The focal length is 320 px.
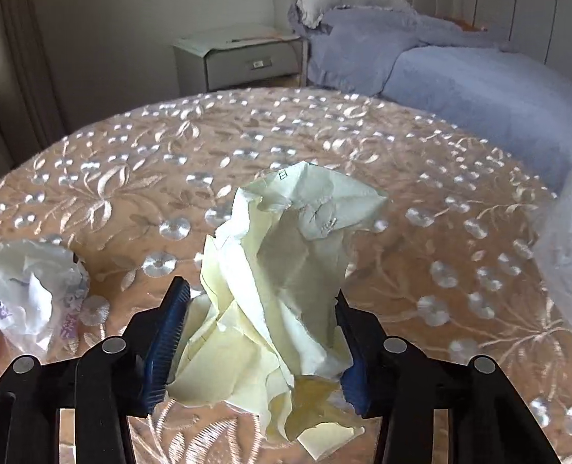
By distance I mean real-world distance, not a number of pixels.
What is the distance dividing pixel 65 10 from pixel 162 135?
1.115 meters

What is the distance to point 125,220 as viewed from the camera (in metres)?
0.239

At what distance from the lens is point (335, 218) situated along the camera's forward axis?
0.092 metres

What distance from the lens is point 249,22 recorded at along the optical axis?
1.301 m

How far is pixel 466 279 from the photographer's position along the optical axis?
21.4cm

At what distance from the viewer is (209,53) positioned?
98.9 cm

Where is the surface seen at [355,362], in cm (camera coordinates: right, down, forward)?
(1.9, 3.5, 7.9)

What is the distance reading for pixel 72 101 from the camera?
1038mm

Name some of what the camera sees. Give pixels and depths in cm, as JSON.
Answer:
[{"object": "crumpled white wrapper", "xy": [29, 283], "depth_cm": 14.2}, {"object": "crumpled pale yellow paper", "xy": [281, 257], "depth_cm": 7.9}, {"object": "nightstand", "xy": [245, 59], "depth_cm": 108.0}, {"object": "round table", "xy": [431, 185], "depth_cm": 29.3}]

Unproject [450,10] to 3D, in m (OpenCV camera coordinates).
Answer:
(1.404, -1.735, 1.839)

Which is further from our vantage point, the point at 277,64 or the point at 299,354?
the point at 277,64

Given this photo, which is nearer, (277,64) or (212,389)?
(212,389)

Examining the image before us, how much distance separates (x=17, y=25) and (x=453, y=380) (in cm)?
109.4

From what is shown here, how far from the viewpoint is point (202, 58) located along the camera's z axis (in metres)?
0.988

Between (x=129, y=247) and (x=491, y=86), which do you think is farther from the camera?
(x=491, y=86)

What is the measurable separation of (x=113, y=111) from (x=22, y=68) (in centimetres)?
64.0

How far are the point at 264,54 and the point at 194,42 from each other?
0.958 feet

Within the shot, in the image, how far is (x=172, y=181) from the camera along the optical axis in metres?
0.276
